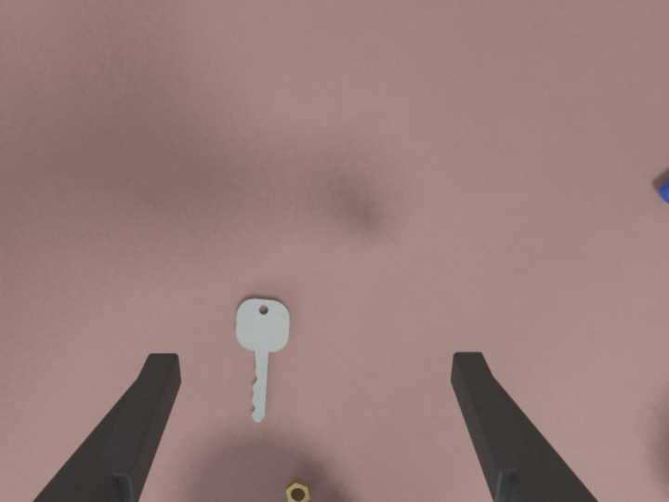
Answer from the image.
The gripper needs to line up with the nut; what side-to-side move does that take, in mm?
I'd say 9mm left.

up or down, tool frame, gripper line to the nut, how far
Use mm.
Target offset 101mm down.

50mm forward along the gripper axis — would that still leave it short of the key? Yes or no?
yes

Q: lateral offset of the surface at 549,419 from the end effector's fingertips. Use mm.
About 98mm right, I think.

